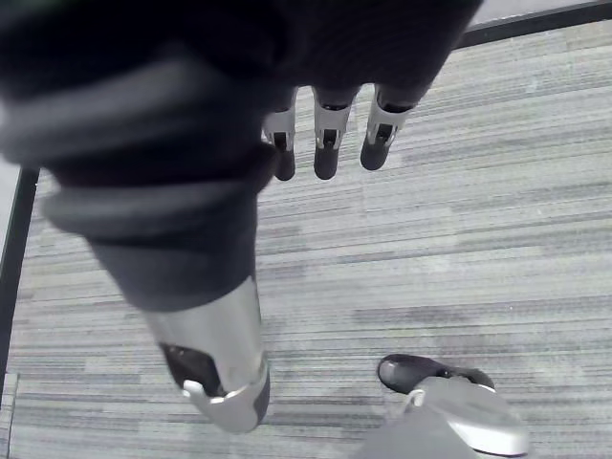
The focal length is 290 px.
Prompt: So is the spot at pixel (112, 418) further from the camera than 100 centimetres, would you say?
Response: No

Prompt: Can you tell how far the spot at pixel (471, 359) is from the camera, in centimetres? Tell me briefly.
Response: The distance between the lens and the spot at pixel (471, 359) is 55.2 centimetres.

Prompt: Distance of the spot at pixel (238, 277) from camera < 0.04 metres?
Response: No

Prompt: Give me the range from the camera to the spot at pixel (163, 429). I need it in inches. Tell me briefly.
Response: The camera is separated from the spot at pixel (163, 429) by 26.1 inches.

